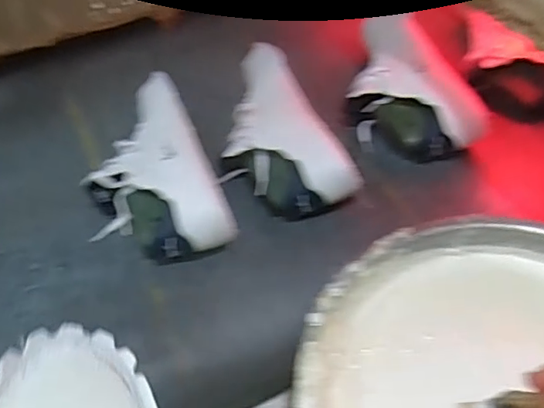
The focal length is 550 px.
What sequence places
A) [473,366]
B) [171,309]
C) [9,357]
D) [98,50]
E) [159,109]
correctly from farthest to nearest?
[98,50], [159,109], [171,309], [473,366], [9,357]

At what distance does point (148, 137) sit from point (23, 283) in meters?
0.228

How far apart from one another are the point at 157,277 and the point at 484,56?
0.552 metres

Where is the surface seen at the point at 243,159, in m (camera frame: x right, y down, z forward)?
(-0.037, -0.058, 0.713)

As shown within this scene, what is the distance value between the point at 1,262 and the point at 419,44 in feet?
2.013

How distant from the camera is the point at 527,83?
0.757 metres

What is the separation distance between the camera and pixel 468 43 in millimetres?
839

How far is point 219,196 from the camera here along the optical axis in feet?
2.059

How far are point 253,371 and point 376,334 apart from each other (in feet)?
0.503

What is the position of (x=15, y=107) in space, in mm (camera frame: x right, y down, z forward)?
(-404, -152, 860)

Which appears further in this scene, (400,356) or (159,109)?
(159,109)

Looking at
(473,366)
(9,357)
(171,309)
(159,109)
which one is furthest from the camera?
(159,109)

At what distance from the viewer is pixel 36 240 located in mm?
680

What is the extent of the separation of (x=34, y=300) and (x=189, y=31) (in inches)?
23.38

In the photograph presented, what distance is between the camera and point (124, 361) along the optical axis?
0.363m

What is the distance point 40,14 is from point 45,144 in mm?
318

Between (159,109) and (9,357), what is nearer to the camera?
(9,357)

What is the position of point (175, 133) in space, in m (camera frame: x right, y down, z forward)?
(-0.117, -0.085, 0.661)

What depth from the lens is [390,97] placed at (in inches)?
29.12

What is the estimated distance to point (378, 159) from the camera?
737 mm

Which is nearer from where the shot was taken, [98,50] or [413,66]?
[413,66]

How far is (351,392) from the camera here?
434mm

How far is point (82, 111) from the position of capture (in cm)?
85.9
